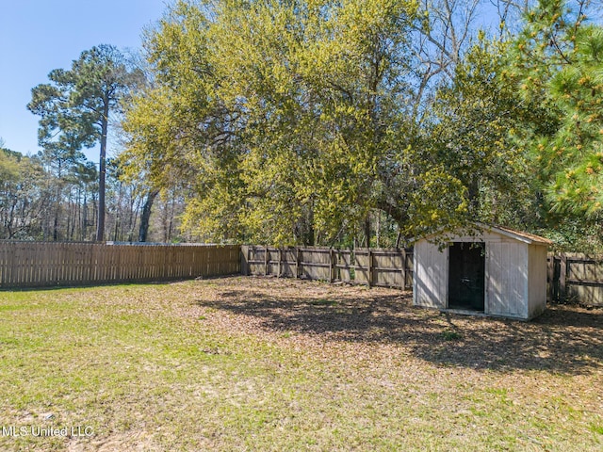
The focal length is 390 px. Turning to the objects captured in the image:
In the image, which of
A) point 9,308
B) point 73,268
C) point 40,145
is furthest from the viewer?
point 40,145

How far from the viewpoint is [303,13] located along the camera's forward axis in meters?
9.23

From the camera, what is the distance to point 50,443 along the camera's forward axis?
3039 millimetres

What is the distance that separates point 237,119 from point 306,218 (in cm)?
390

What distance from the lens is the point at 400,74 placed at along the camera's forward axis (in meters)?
8.97

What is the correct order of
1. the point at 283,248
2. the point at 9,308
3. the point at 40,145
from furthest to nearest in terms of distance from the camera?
1. the point at 40,145
2. the point at 283,248
3. the point at 9,308

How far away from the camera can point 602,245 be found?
984 centimetres

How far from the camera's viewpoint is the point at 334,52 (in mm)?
7871

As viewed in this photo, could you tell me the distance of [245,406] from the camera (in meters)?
3.91

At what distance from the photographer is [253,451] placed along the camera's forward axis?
303cm

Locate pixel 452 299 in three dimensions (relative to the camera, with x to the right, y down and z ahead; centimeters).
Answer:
(453, 222, 1170)

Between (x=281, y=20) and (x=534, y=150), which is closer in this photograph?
(x=534, y=150)

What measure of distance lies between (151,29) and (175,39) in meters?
1.50

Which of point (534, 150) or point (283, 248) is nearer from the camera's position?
point (534, 150)

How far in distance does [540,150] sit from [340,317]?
5.47m

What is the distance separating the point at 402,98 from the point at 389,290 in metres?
6.73

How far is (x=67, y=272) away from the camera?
520 inches

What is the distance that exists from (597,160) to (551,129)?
3.31 m

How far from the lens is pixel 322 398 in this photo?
4.20 meters

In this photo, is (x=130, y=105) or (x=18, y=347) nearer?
(x=18, y=347)

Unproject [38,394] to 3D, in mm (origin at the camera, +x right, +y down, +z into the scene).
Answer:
(-2645, 1689, 3922)

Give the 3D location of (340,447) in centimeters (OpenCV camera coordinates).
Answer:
(31, 179, 314)

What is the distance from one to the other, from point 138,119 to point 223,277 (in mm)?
9740
